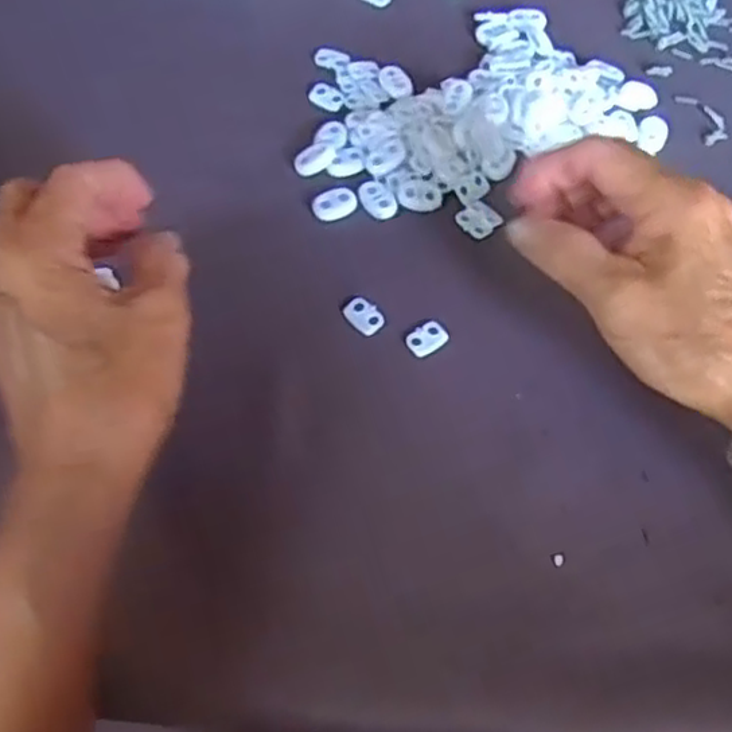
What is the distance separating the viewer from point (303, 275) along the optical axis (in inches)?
16.36

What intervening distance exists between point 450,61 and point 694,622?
32.1 centimetres

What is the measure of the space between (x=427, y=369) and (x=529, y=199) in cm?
8.7

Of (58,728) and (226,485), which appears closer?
(58,728)

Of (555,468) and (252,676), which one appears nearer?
(252,676)

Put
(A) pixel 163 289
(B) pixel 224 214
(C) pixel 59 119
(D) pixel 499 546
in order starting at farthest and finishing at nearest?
(C) pixel 59 119
(B) pixel 224 214
(D) pixel 499 546
(A) pixel 163 289

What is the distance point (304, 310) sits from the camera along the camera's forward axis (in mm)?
406

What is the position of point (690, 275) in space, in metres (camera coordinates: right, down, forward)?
(0.121, -0.034, 0.321)

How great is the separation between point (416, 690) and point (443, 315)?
0.167 meters

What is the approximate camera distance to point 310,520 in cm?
35.6

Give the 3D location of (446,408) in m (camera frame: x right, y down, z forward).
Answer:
(0.036, 0.019, 0.384)

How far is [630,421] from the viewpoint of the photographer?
0.375m

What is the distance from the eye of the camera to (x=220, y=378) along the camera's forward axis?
0.383 metres

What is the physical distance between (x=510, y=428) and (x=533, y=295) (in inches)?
2.78

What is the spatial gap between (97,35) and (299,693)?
38.4 cm

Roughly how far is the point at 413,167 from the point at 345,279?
7.5 cm

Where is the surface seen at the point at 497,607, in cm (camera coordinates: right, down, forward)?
(5.2, 9.6, 34.4)

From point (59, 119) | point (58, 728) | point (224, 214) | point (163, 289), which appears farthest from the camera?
point (59, 119)

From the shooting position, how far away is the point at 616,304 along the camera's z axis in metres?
0.330

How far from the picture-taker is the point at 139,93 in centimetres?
48.6

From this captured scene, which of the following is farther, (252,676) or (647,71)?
(647,71)

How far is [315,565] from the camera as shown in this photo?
348mm

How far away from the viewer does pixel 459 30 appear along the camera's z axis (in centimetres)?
50.4
